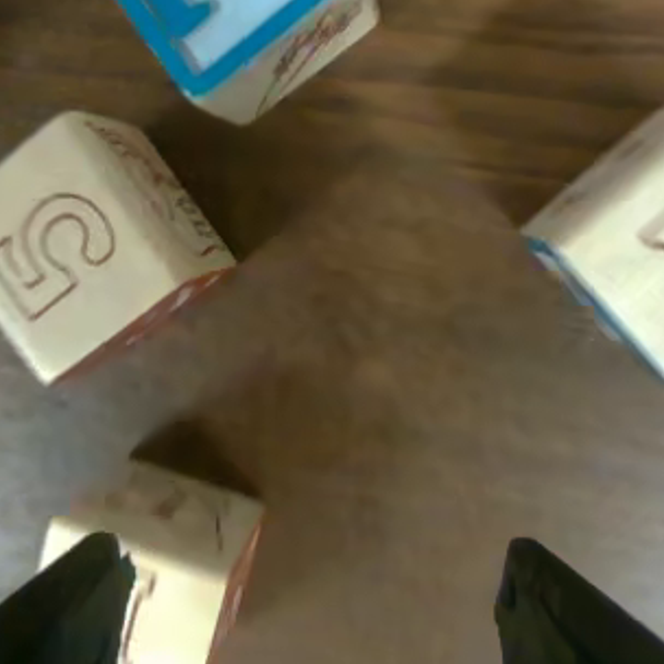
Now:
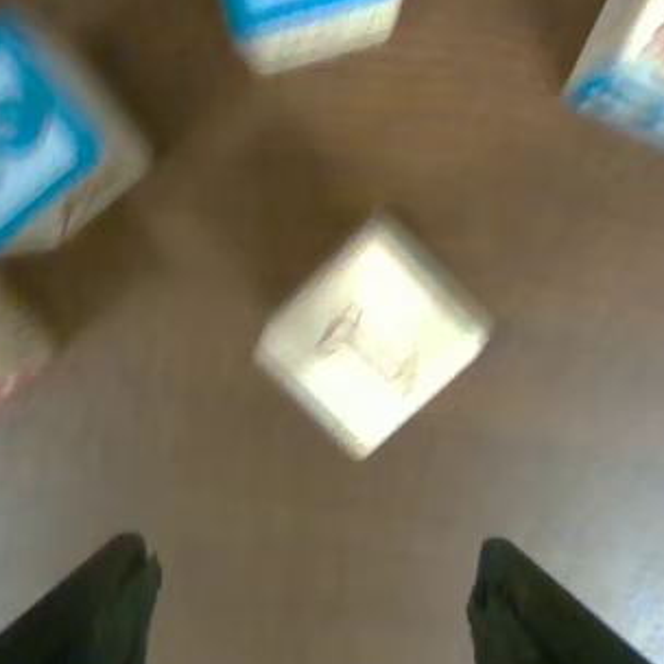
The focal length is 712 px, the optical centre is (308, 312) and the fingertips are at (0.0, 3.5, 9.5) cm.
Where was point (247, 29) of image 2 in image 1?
out of view
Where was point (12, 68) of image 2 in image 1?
out of view
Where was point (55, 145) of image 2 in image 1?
out of view
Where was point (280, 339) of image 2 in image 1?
[576, 236]
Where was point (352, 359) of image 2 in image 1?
out of view
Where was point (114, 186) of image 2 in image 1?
[342, 34]
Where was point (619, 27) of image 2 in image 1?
out of view
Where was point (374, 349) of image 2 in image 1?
out of view
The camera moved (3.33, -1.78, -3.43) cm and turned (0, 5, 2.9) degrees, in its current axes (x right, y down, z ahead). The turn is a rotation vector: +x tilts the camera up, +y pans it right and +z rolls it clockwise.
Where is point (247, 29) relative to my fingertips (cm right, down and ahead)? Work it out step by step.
Same point in image 1: out of view, so can't triangulate
Depth ≈ 12.3 cm
Right of the camera = (x - centre x) * depth / focal length = (247 - 308) * 12.3 / 712 = -1.1 cm
Down from the camera = (y - centre y) * depth / focal length = (29 - 312) * 12.3 / 712 = -4.9 cm
Offset = (right, down, depth) - fingertips = (-1.1, -4.9, 12.3) - (0.0, 3.5, 9.5) = (-1.1, -8.4, 2.8) cm
If I closed now, would that point be between the fingertips? no
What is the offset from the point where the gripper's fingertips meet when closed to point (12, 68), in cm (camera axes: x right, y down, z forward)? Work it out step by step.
Same point in image 1: out of view, so can't triangulate
Depth ≈ 12.5 cm
Right of the camera = (x - centre x) * depth / focal length = (12 - 308) * 12.5 / 712 = -5.2 cm
Down from the camera = (y - centre y) * depth / focal length = (68 - 312) * 12.5 / 712 = -4.3 cm
Offset = (right, down, depth) - fingertips = (-5.2, -4.3, 12.5) - (0.0, 3.5, 9.5) = (-5.2, -7.8, 3.0) cm
If I closed now, would that point be between the fingertips? no
